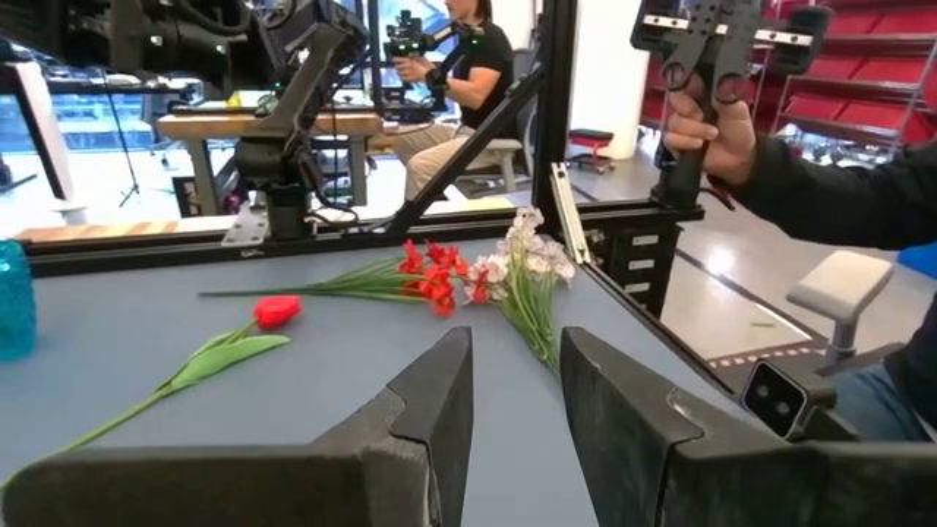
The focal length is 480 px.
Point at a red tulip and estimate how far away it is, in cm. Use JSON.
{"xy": [274, 308], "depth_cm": 45.7}
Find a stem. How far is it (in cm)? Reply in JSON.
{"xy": [161, 394], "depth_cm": 37.2}
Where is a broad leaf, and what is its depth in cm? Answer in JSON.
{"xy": [210, 360], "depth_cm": 40.1}
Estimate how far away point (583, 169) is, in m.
4.524
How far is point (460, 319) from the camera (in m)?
0.490
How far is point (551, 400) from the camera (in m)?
0.383
